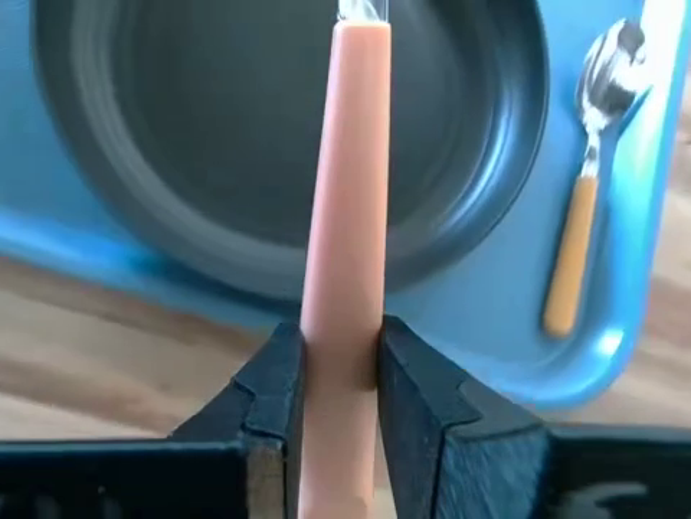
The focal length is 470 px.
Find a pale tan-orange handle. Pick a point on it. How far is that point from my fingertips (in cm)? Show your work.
Where the fingertips would meet: pixel (336, 341), depth ≈ 10.9 cm
Pale tan-orange handle: pixel (562, 304), depth ≈ 26.7 cm
Ahead = object depth - fingertip depth = 26.7 - 10.9 = 15.8 cm
Right of the fingertips ≈ 14.5 cm
Down from the fingertips ≈ 0.7 cm
Total distance = √(ahead² + right² + down²) = √(15.8² + 14.5² + 0.7²) = 21.5 cm
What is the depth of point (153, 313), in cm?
22.7
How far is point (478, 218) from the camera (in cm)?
22.4
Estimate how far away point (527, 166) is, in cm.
22.9
